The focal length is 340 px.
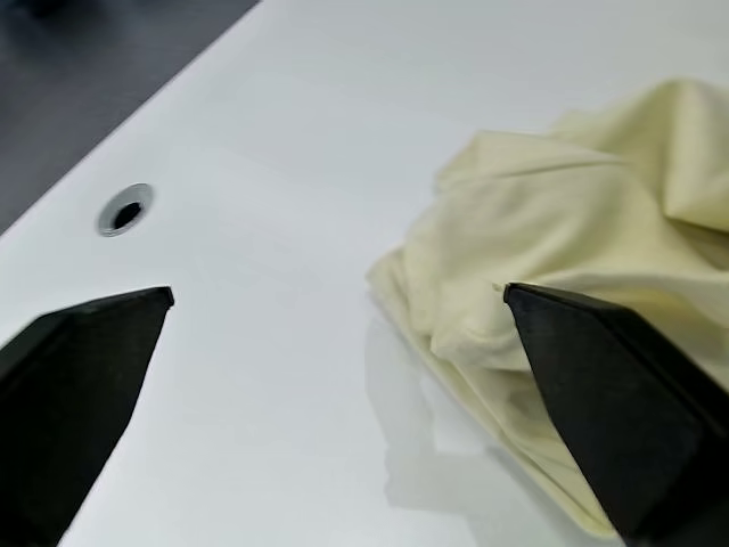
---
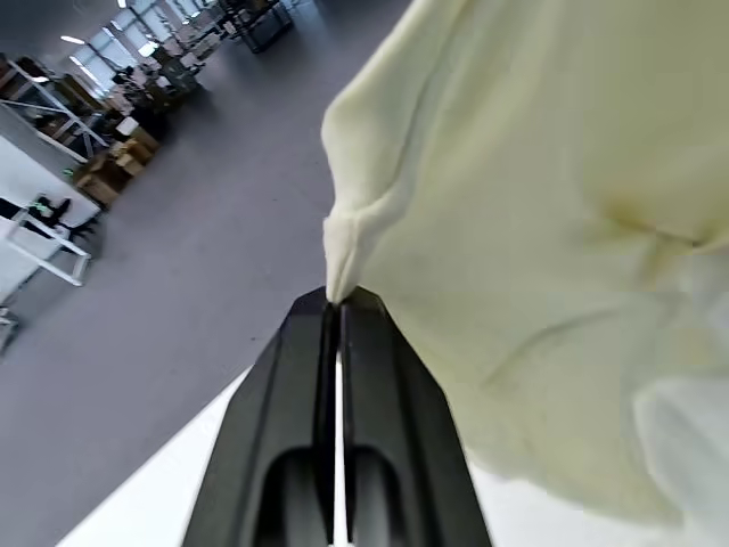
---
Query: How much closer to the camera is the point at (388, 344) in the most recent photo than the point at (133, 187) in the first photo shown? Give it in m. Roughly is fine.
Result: 0.28
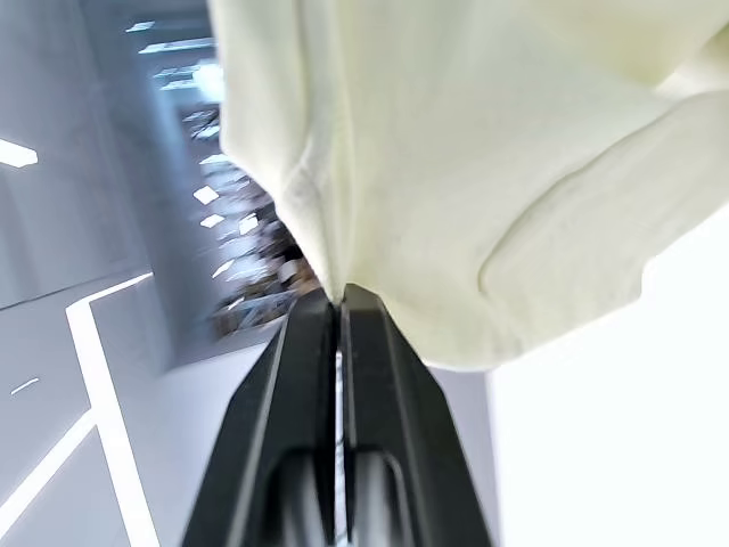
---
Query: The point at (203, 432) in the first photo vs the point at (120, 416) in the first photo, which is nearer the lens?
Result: point at (120, 416) in the first photo
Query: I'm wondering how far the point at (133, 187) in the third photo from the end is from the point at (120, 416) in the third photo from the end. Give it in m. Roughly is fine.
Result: 0.35
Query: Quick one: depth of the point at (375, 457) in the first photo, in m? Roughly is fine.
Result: 0.16
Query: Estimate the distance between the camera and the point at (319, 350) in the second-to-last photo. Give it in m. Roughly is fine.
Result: 0.07
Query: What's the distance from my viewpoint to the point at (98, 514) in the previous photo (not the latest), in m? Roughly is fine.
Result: 0.37
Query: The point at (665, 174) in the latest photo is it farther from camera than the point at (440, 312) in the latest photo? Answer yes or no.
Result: Yes
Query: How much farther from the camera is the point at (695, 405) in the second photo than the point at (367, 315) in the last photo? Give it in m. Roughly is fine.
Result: 0.10
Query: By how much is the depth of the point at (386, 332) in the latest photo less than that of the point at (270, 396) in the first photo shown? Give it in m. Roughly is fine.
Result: 0.12
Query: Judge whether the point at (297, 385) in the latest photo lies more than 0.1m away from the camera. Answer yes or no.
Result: No
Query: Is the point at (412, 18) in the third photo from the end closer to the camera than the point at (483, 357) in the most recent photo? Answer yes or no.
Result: No
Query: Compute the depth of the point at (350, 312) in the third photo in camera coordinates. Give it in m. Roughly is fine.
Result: 0.07
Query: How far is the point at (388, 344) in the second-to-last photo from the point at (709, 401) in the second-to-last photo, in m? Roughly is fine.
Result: 0.20
